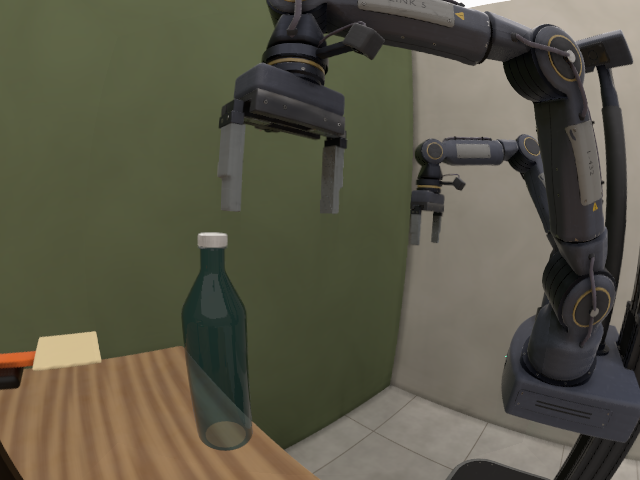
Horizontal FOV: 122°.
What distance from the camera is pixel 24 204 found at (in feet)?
1.542

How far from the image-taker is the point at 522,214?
1214 mm

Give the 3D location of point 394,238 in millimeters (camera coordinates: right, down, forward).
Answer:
(399, -8, 1574)

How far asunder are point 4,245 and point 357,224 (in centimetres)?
130.1

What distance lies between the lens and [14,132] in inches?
16.49

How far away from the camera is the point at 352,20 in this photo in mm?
248

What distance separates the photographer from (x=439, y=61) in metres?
1.446

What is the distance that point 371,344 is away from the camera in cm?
154.8

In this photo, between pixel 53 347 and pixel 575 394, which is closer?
pixel 53 347

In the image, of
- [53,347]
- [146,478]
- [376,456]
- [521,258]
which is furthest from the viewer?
[521,258]

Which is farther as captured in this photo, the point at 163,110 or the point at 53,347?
the point at 163,110

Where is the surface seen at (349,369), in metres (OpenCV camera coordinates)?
(0.152, 0.665, 1.437)

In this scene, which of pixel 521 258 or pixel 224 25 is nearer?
pixel 224 25

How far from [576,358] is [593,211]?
9.24 inches

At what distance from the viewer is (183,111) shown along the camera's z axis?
2.439ft

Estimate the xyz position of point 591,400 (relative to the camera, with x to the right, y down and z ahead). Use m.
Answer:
(0.439, 0.259, 0.291)

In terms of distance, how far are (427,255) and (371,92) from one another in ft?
3.029

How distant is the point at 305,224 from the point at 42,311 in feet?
3.031

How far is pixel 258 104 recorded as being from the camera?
0.228 meters

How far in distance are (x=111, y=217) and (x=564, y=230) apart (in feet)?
3.061

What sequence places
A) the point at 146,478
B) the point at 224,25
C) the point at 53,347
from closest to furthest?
the point at 53,347, the point at 146,478, the point at 224,25

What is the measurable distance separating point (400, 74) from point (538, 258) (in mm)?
1225

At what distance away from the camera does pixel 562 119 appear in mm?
259
